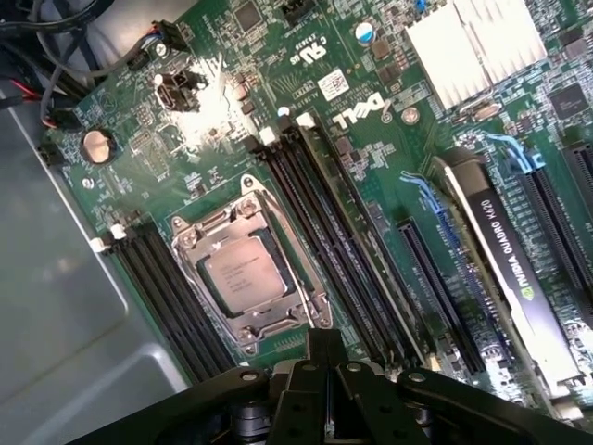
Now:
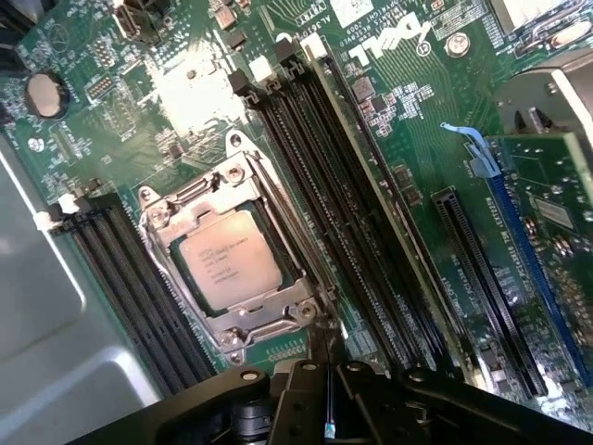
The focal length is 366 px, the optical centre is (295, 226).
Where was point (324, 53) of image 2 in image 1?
[314, 125]
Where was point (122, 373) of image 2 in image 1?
[157, 364]
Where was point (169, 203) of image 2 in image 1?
[196, 230]
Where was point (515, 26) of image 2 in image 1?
[447, 108]
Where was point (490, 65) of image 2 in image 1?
[434, 130]
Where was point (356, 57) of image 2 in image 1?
[337, 123]
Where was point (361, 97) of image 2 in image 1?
[342, 152]
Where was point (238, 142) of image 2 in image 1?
[250, 183]
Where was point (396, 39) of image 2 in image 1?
[366, 110]
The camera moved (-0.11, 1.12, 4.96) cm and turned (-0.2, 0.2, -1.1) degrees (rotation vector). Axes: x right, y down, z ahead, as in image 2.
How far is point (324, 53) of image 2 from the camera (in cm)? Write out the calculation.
Same point in image 1: (314, 125)
Lens distortion: small
Without the rotation = (314, 125) rotated by (0.2, -0.2, 1.1) degrees = (315, 124)
Shift in y = 124 − 53 = 71 px
Pixels from centre = 124 − 226 = -102 px
Depth = (focal length × move down − pixels from centre × move ahead) / shift = (366 × 1.12 − (-102) × 4.96) / 71 = (409.92 − (-505.92)) / 71 = 915.84 / 71 = 12.9 cm
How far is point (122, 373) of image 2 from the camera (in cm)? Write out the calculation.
Same point in image 1: (157, 364)
Lens distortion: small
Without the rotation = (157, 364) rotated by (0.2, -0.2, 1.1) degrees = (153, 360)
Shift in x = 153 − 122 = 31 px
Pixels from centre = 153 − 295 = -142 px
Depth = (focal length × move right − pixels from centre × move ahead) / shift = (366 × (-0.11) − (-142) × 4.96) / 31 = (-40.26 − (-704.32)) / 31 = 664.06 / 31 = 21.4 cm
